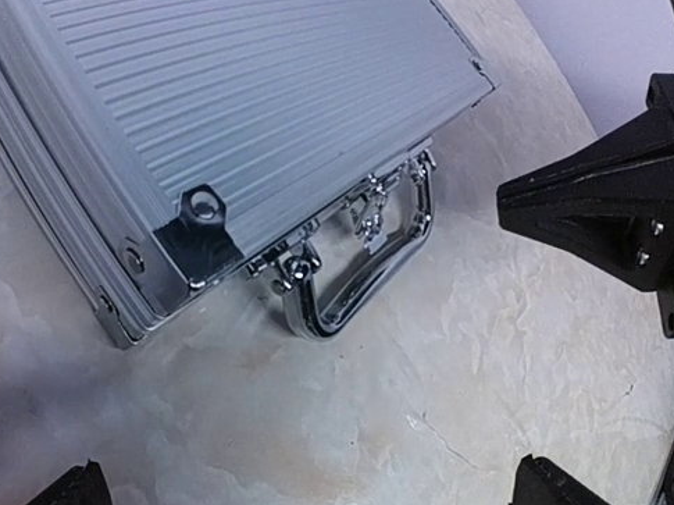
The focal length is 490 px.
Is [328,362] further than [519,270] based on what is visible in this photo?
No

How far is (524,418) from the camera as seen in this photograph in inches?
9.70

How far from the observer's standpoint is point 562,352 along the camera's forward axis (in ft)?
0.968

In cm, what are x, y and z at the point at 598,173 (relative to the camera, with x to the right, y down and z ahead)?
(9.6, -2.9, 16.1)

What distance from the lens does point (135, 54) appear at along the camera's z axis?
0.106m

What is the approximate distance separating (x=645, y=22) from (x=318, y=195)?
2.126 ft

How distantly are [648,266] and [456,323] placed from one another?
99mm

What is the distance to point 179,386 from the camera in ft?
0.477

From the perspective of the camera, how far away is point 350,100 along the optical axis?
15.0 cm

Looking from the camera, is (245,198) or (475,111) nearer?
(245,198)

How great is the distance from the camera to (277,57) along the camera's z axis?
0.137 meters

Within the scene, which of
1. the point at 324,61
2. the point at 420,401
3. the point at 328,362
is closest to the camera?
the point at 324,61

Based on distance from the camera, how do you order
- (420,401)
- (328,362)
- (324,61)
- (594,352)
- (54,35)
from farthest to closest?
(594,352)
(420,401)
(328,362)
(324,61)
(54,35)

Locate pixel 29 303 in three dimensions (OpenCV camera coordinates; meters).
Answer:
(-0.090, 0.015, 0.125)

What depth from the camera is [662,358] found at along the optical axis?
435 mm

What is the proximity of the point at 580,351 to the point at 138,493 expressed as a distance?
296 mm

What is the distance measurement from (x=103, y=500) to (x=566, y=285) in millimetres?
327

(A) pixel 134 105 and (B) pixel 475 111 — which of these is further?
(B) pixel 475 111

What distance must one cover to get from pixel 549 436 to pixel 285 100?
0.239 meters

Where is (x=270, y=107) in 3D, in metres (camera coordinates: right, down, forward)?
(-0.018, -0.039, 0.127)

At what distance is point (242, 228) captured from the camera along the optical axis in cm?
10.7

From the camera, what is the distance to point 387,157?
0.153m

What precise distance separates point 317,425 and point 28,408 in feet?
0.325
